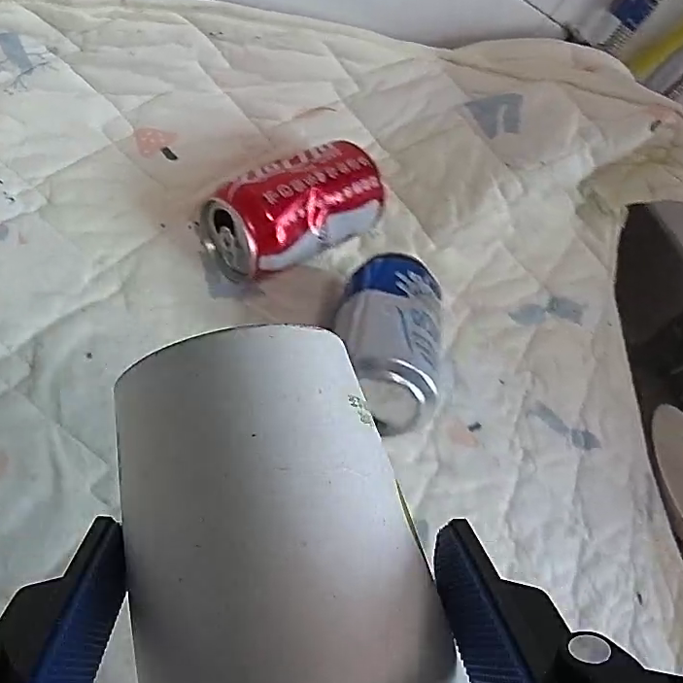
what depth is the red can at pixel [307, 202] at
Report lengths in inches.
~13.3 inches
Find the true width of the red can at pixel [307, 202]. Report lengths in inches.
~2.5 inches
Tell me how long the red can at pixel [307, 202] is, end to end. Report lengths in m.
~0.119 metres
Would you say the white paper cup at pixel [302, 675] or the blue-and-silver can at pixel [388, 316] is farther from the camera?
the blue-and-silver can
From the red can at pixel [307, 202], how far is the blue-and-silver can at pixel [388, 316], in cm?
~8.2 centimetres
